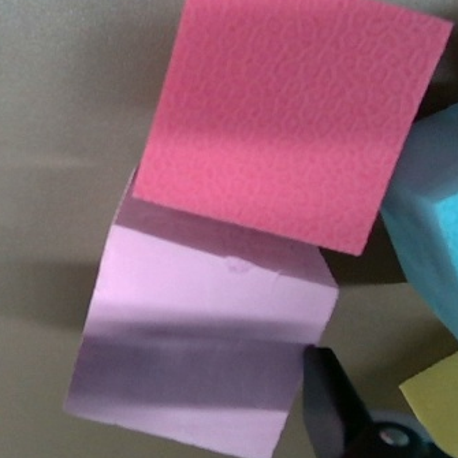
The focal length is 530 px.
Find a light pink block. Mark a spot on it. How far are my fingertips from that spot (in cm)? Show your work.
Where the fingertips would meet: pixel (148, 374), depth ≈ 16.4 cm
Light pink block: pixel (207, 308), depth ≈ 14.1 cm
Ahead = object depth − fingertip depth = 14.1 − 16.4 = -2.3 cm
Right of the fingertips ≈ 1.7 cm
Down from the fingertips ≈ -2.7 cm
Total distance = √(ahead² + right² + down²) = √((-2.3)² + 1.7² + (-2.7)²) = 3.9 cm
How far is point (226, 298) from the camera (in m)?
0.140
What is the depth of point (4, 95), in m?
0.184
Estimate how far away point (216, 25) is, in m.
0.118
